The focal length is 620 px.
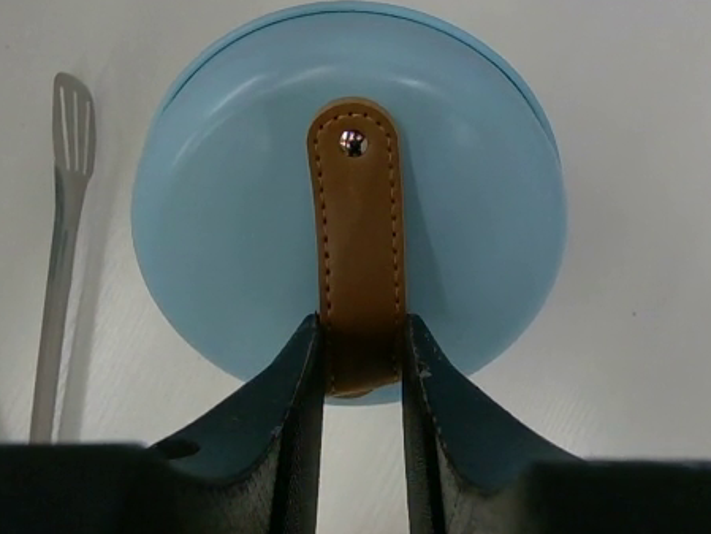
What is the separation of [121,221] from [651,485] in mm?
367

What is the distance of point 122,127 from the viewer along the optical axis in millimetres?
367

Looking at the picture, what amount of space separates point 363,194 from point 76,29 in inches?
12.44

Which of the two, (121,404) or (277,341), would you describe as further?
(121,404)

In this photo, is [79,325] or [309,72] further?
[79,325]

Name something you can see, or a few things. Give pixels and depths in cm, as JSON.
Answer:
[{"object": "lid", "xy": [483, 202], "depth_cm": 14.6}]

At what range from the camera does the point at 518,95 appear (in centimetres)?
14.1

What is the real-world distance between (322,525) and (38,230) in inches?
14.51

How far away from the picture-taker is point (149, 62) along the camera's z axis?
14.51 inches

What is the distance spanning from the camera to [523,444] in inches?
2.90

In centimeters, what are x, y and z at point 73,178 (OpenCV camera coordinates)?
(-16.5, -5.2, 36.7)

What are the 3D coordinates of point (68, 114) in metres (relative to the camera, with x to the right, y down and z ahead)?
(-0.170, -0.091, 0.369)

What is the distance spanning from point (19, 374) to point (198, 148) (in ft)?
0.929

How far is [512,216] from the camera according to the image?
0.486ft

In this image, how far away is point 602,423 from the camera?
13.62 inches

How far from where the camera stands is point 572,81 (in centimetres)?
35.6

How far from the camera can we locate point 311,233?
0.148m

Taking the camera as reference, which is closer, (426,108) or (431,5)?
(426,108)
